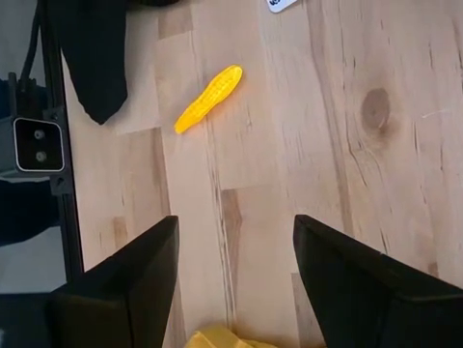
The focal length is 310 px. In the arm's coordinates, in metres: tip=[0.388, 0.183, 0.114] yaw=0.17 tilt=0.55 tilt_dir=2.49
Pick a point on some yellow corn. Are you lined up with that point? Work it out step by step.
Yellow corn: pixel (225, 82)
Spot straight below the gripper: (292, 206)
Offset right in the image ≈ -0.044 m
Offset up in the image ≈ 0.087 m
Image right, in the arm's axes = (cos(yaw), sin(yaw)) = (cos(0.17), sin(0.17)) = (0.986, 0.169)
Image up, in the arm's axes = (-sin(yaw), cos(yaw)) = (-0.169, 0.986)
Move = offset right * image right + offset up * image up = -0.044 * (0.986, 0.169) + 0.087 * (-0.169, 0.986) = (-0.058, 0.078) m
Goal = tip + move = (0.388, 0.183) + (-0.058, 0.078) = (0.330, 0.261) m
Distance to move = sqrt((-0.058)^2 + 0.078^2) = 0.097 m
Lined up (within 0.02 m)? 0.097 >= 0.02, so no
